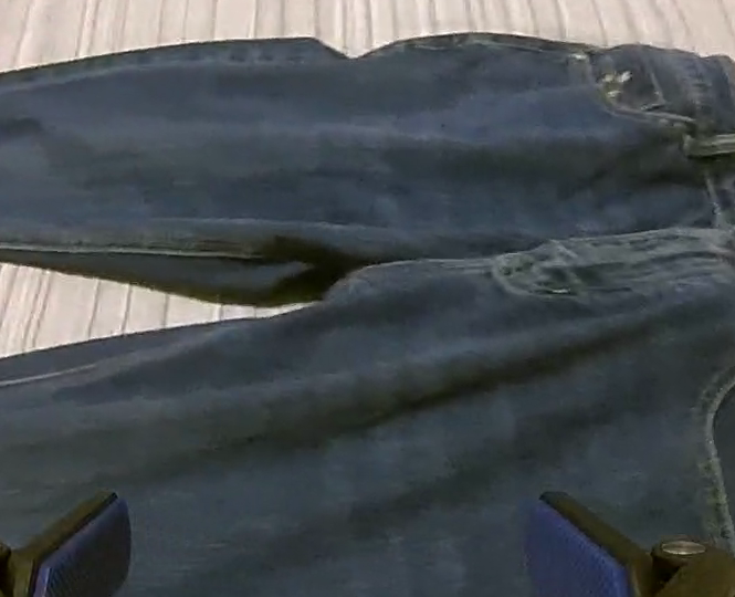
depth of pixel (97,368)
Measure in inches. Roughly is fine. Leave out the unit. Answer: 16
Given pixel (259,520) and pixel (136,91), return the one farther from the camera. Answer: pixel (136,91)
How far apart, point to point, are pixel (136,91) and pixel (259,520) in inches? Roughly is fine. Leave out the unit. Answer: 13
